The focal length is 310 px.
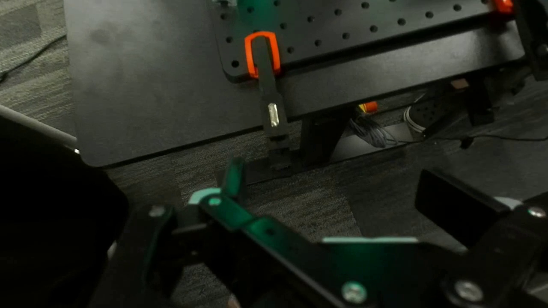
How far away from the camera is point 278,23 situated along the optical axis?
331 millimetres

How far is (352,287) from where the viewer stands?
0.222ft

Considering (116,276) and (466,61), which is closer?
(116,276)

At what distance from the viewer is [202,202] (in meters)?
0.113

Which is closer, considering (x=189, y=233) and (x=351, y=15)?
(x=189, y=233)

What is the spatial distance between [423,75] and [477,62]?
0.188 feet

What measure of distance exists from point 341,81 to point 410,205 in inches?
36.22

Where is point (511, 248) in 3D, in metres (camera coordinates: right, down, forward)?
(0.063, 0.025, 0.084)

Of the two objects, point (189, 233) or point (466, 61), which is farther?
point (466, 61)

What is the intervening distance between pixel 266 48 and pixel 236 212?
0.787 ft

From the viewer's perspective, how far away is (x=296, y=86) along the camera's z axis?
1.088 feet

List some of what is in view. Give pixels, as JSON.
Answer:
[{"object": "black table", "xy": [162, 86]}]

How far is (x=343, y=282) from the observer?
0.069 metres

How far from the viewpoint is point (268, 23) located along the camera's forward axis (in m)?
0.332

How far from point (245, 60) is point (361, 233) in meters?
0.920

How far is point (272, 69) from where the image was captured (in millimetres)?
313

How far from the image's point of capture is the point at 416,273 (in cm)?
8.3

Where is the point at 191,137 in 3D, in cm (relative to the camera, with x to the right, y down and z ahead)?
(-9.1, -1.9, 33.6)
